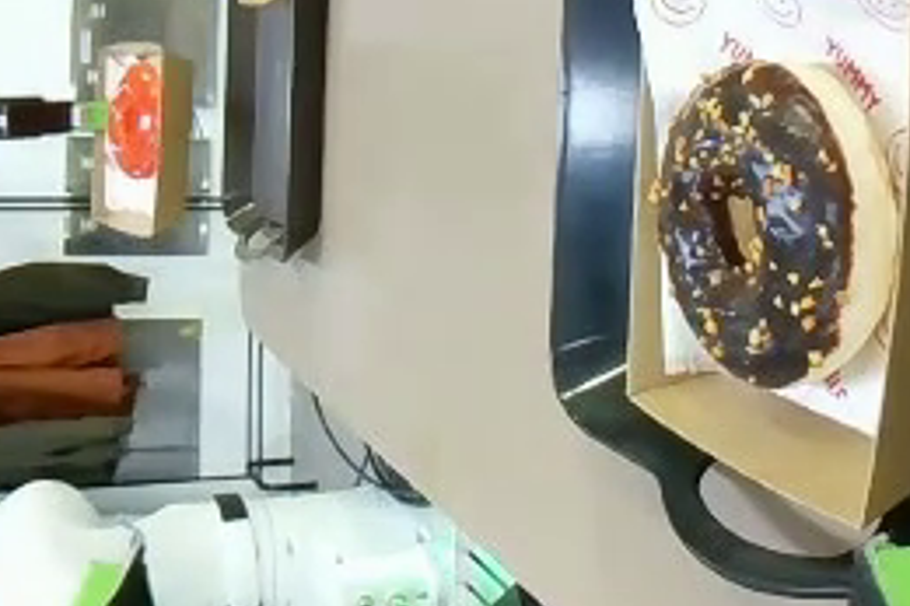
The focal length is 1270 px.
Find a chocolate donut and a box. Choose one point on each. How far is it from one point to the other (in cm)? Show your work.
Chocolate donut: pixel (771, 197), depth ≈ 33.9 cm
Box: pixel (834, 471), depth ≈ 33.4 cm
Gap across the image ≈ 7.7 cm
Depth gap = 33.9 - 33.4 = 0.5 cm
Distance = sqrt(gap across the image^2 + depth gap^2) = sqrt(7.7^2 + 0.5^2) = 7.7 cm
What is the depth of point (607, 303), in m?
0.48
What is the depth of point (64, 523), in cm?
103.9
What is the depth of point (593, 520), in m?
0.53
